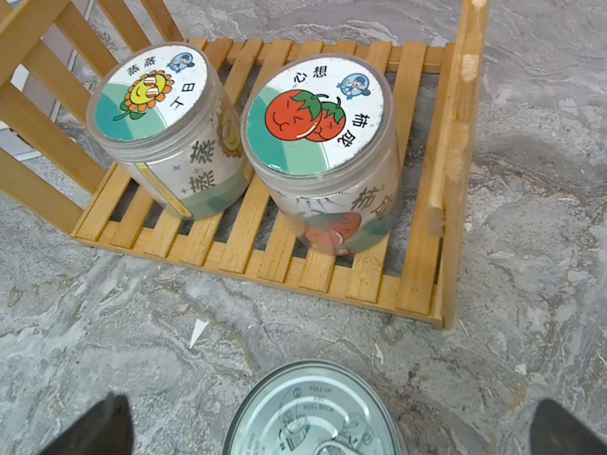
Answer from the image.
Give your best guess for how wide the tomato lid seen at (313, 120) is. I need it in centimetres. -> 7.8
I need to know which of the sunflower lid seen at (152, 88) and the tomato lid seen at (313, 120) is farther from the camera. -> sunflower lid
